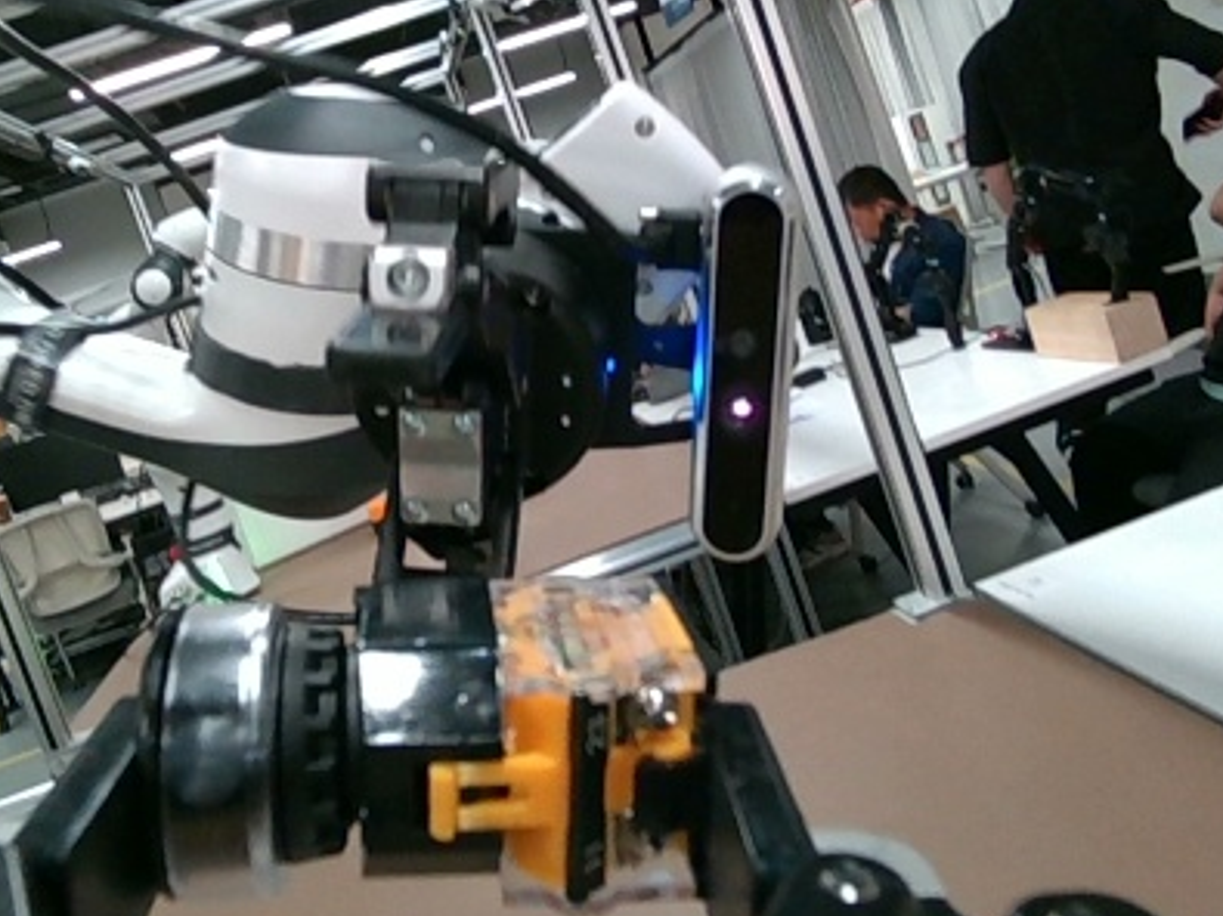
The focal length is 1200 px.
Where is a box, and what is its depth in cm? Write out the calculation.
Location: (1079, 323)
Endpoints: (1029, 326), (1162, 326)
Apparent span = 1162 − 1029 = 133 px
Real span ≈ 23.5 cm
Distance = focal length × real span ÷ apparent span = 1200 × 23.5 ÷ 133 = 212.0 cm
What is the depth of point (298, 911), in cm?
104.7
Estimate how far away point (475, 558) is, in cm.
32.3
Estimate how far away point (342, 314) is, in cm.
34.5
